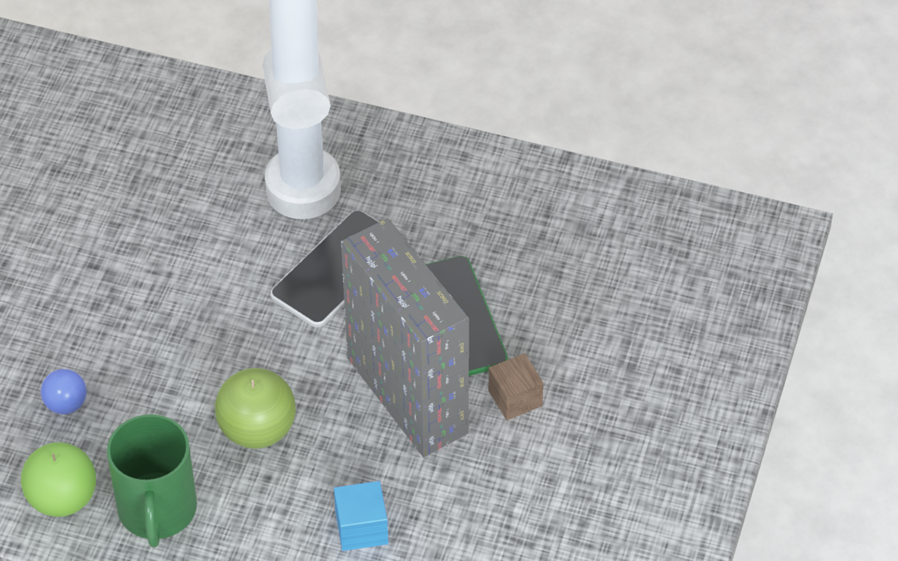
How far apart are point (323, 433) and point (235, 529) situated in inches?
5.73

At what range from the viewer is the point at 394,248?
9.302ft

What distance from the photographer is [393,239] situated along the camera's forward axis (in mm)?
2842

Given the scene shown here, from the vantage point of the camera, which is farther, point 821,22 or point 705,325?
point 821,22

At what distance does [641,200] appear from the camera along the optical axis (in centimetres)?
313.3

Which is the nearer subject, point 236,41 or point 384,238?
point 384,238

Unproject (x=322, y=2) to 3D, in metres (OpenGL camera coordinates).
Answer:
(-0.199, 0.437, -4.439)

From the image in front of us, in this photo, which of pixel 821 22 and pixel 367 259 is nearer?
pixel 367 259

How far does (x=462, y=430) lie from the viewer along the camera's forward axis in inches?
115.39

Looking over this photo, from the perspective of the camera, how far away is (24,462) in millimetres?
2924

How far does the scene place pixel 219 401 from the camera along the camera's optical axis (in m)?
2.897

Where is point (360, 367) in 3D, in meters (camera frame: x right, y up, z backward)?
(-0.093, -0.092, -2.977)

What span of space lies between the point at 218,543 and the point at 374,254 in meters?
0.334

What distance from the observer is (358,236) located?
284.5cm

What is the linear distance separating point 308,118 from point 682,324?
1.497 feet

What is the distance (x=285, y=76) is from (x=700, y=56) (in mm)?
1524

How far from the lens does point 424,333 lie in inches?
109.09
